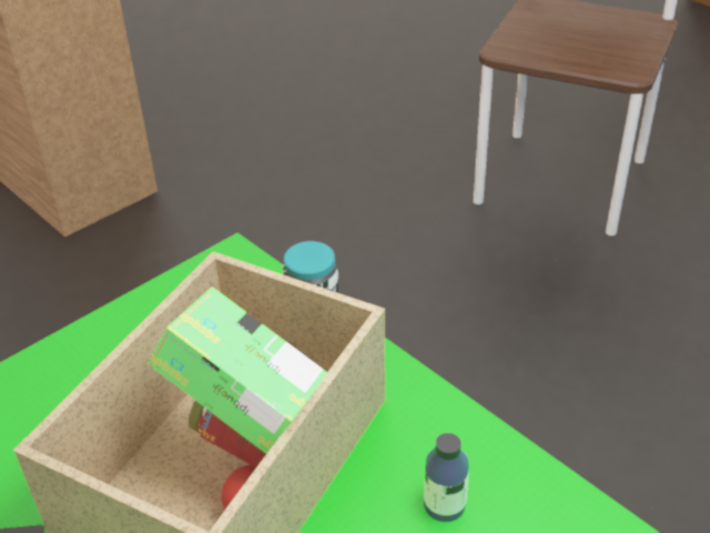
The distance from the camera to the box @ x=236, y=369 is 40.1 inches.
The spot at pixel x=206, y=335 is at a depth of 40.6 inches.
Between the spot at pixel x=127, y=127 and the spot at pixel x=155, y=494, the one more in the foreground is the spot at pixel x=155, y=494.
The front-to-back separation from the bottle @ x=446, y=479 back to the spot at pixel x=143, y=168 is 62.8 inches.
